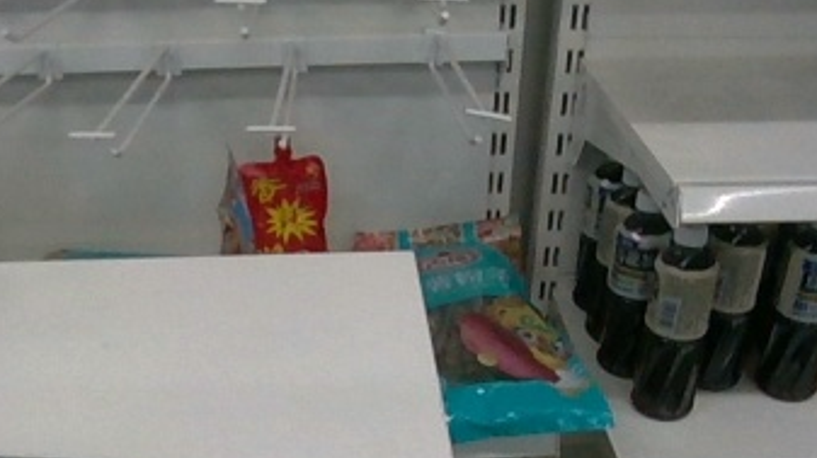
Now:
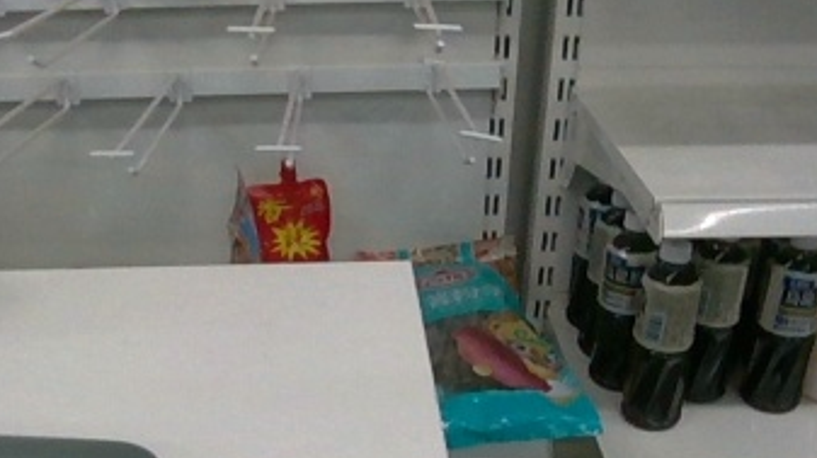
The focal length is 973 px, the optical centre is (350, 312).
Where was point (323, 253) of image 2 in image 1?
[320, 234]
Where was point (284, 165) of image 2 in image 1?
[278, 145]
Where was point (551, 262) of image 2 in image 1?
[557, 242]
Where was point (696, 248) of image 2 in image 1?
[713, 231]
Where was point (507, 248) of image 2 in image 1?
[512, 227]
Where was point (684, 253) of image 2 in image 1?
[700, 236]
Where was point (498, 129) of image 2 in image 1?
[503, 104]
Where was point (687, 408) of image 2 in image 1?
[700, 396]
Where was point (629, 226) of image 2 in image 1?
[641, 206]
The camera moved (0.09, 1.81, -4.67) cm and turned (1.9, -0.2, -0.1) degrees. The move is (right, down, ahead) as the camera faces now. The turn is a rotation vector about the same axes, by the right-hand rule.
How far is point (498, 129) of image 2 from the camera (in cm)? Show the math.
Match in image 1: (503, 104)
Lens distortion: small
Corrected for the turn = (503, 104) rotated by (-1.9, 0.2, 0.1) degrees = (506, 138)
Shift in y = 138 - 129 = 9 px, too small to triangulate
Depth ≈ 112.5 cm
